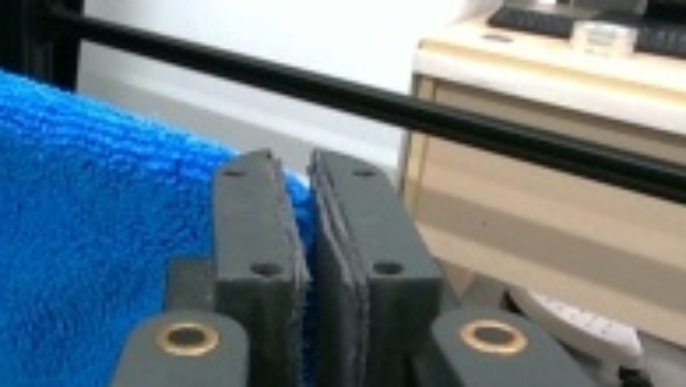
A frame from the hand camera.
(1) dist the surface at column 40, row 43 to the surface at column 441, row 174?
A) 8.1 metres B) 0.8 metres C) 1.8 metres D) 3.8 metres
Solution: B
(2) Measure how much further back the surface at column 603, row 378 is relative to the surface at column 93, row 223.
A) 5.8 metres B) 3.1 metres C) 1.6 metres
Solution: C
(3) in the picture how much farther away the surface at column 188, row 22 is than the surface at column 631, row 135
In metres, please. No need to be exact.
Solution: 0.3 metres
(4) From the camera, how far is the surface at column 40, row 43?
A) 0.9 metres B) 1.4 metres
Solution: B
